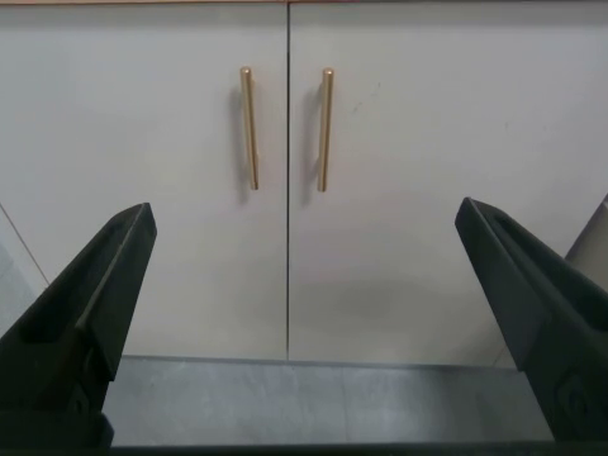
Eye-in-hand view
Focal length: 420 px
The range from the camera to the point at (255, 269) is 566 mm.
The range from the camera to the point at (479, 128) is 415 mm.
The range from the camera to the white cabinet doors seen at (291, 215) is 486 mm.
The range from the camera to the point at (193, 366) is 823 mm.
